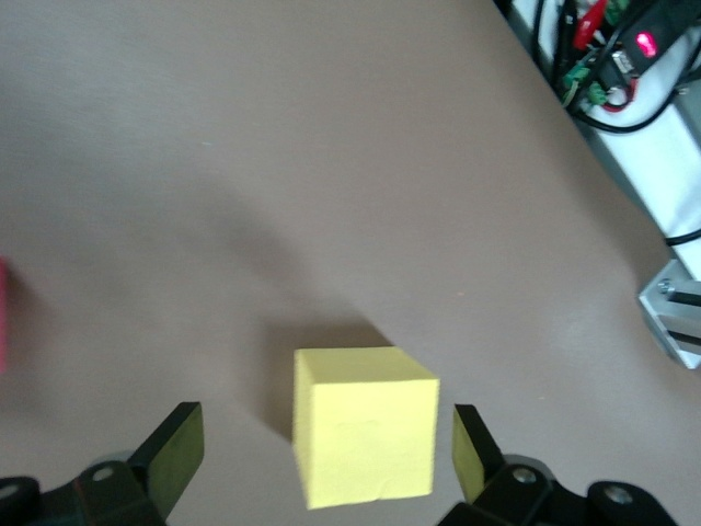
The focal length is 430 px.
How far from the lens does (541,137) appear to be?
278 millimetres

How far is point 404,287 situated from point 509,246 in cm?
7.8

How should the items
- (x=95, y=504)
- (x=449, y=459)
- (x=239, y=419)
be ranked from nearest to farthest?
1. (x=95, y=504)
2. (x=239, y=419)
3. (x=449, y=459)

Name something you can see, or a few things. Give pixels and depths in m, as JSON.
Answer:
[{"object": "yellow cube", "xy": [363, 439], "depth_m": 0.200}]

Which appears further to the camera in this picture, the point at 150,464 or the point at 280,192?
the point at 280,192

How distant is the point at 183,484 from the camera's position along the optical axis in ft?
0.442

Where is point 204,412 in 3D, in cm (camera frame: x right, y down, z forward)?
(-8.5, 8.2, 23.9)

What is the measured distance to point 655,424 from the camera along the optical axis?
1.059 feet

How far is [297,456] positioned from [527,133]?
0.808ft

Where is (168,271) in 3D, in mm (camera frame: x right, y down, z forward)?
(-100, 2, 228)

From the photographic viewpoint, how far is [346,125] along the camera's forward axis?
0.246 m

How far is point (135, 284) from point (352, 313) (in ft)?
0.397

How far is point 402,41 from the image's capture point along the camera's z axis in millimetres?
250

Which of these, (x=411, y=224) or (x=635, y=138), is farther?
(x=635, y=138)

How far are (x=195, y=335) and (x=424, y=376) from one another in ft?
0.414

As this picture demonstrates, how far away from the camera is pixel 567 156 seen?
28.4 centimetres

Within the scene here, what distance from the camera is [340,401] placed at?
195 mm

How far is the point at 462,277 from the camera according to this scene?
0.893 ft
